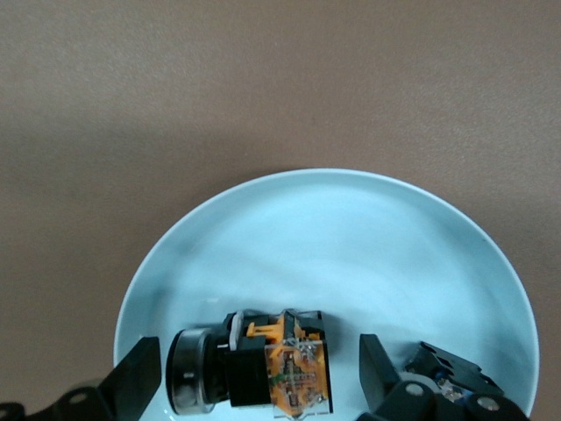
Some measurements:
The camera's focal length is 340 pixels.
In this image, the depth of the orange switch at (264, 361) is roughly 13.4 centimetres.
In the left-right direction, the orange switch at (264, 361) is displaced from the claw by 0.3 centimetres right.
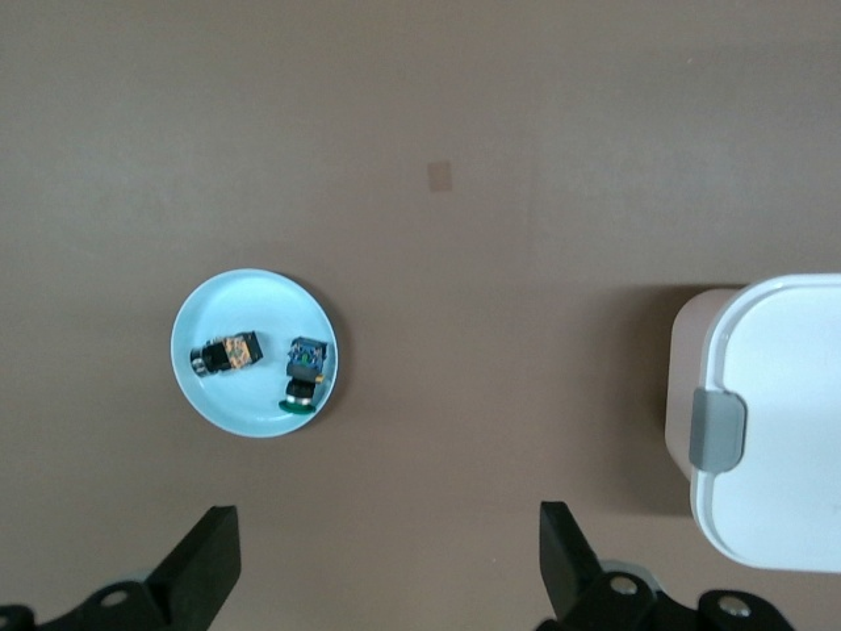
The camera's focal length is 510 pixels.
In this image, the depth of the plate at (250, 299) is roughly 55.2 centimetres.
In the left-right direction, the orange switch is displaced from the claw by 19.8 centimetres left.
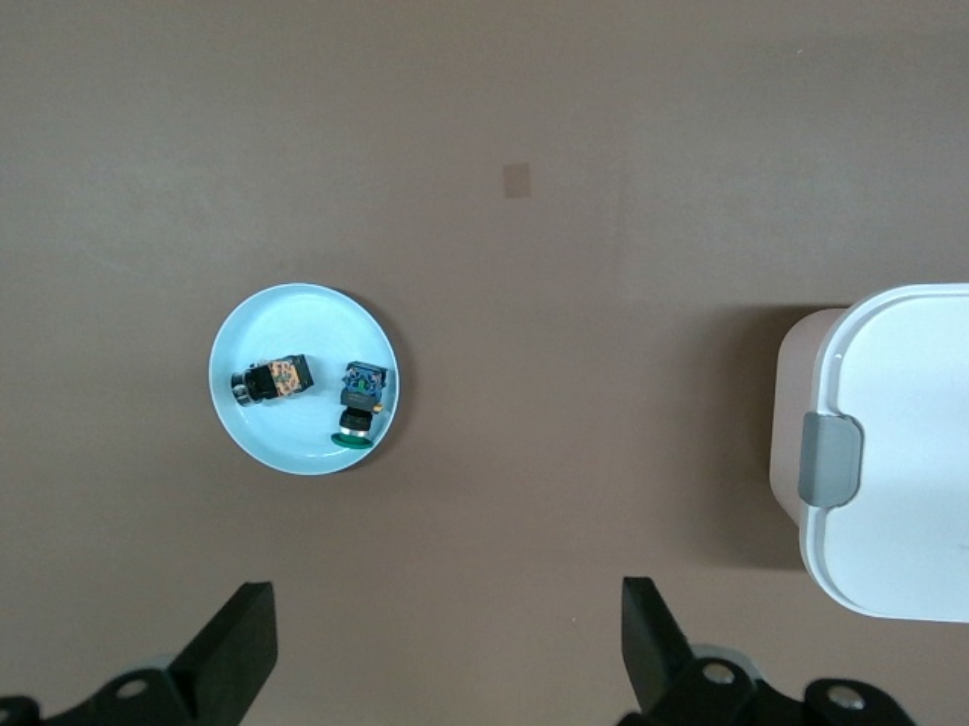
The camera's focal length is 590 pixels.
In this image, the depth of the orange switch is roughly 54.4 centimetres.
In the left-right direction, the orange switch is displaced from the claw by 18.9 centimetres left.
